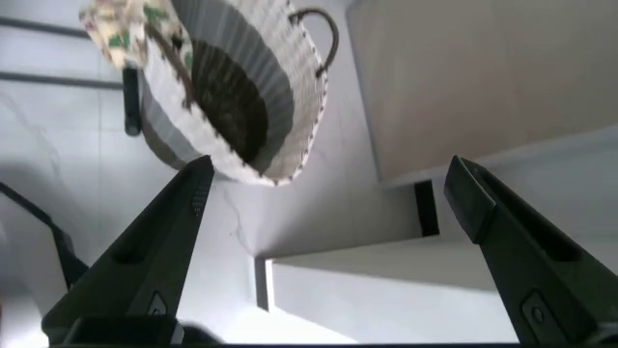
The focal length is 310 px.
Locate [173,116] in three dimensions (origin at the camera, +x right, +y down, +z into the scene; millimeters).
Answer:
(-255, -111, 591)

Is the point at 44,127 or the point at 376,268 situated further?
the point at 44,127

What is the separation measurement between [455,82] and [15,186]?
125.8 centimetres

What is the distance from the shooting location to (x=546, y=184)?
90.4cm

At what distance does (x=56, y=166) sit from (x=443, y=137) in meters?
1.137

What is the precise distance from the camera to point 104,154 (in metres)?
0.822

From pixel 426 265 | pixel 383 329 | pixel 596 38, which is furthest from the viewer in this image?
pixel 596 38

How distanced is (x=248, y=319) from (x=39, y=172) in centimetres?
67.6

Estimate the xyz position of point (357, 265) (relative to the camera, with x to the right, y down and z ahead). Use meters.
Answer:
(0.111, 0.201, 0.695)

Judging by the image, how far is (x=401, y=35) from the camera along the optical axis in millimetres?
1183

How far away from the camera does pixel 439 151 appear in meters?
1.084

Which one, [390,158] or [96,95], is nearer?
[96,95]

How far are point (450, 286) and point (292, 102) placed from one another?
0.544 m

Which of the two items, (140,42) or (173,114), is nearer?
(140,42)

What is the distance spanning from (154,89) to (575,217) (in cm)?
109.6

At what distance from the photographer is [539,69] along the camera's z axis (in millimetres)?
850

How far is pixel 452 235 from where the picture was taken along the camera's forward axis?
1.260 meters

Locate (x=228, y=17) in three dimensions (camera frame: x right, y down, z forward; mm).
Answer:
(-202, -399, 789)

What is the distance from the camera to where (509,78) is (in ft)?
2.981

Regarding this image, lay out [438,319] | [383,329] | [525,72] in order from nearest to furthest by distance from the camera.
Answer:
[438,319]
[383,329]
[525,72]

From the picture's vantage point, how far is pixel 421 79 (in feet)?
3.693

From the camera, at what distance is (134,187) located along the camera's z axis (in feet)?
2.775

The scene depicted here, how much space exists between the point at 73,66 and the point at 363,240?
1.073 m
